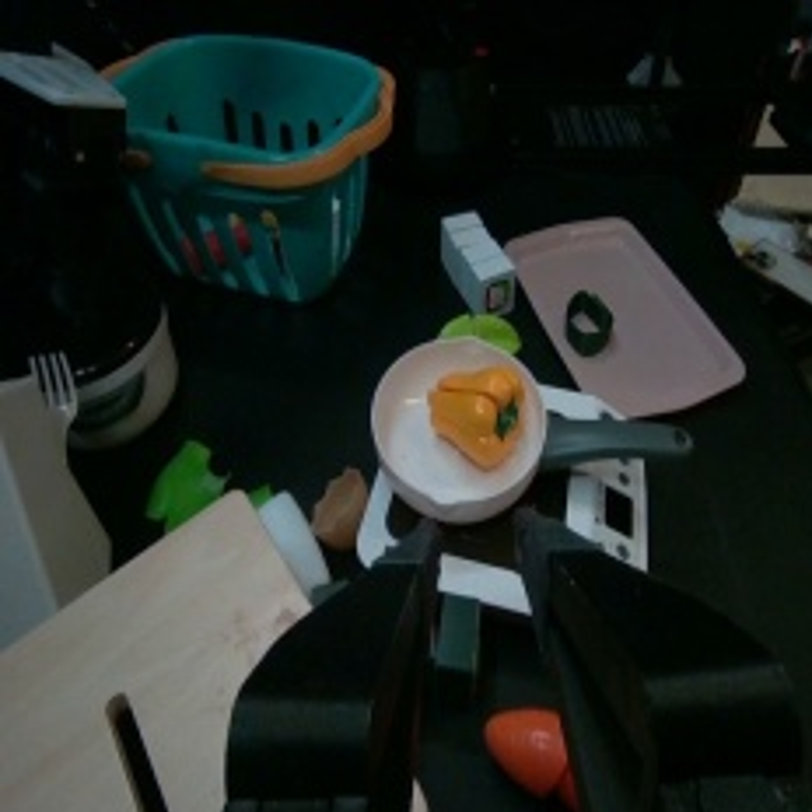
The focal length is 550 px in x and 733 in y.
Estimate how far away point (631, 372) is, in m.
0.469
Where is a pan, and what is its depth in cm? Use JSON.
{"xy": [421, 467], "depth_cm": 36.2}
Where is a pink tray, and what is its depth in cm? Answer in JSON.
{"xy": [659, 355], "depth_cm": 48.3}
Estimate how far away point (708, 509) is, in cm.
39.5
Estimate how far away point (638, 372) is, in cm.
46.9
